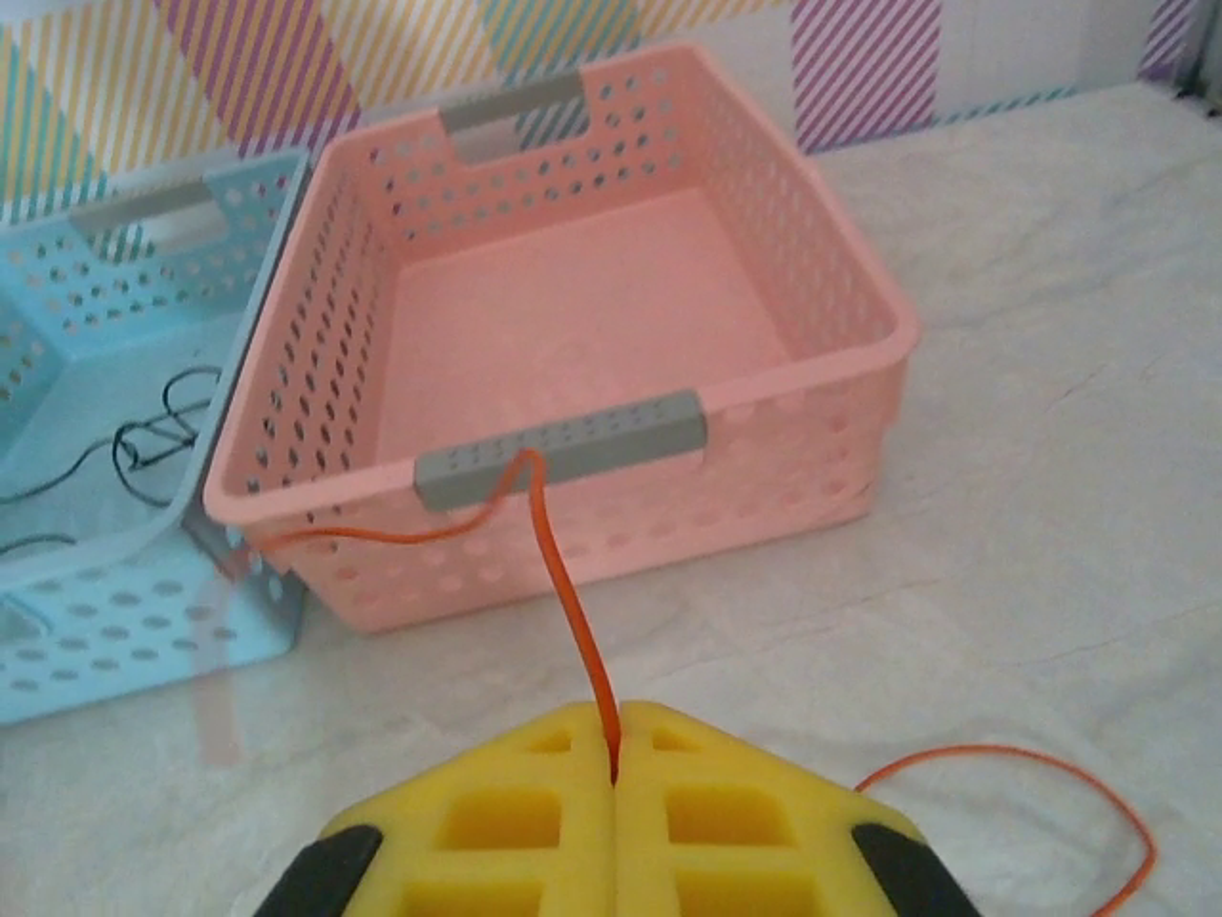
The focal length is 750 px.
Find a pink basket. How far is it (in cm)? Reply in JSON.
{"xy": [642, 297], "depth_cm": 38.1}
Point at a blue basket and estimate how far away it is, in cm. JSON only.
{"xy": [125, 329], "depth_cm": 45.6}
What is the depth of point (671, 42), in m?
0.399
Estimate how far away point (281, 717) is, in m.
0.256
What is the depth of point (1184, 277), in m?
0.313
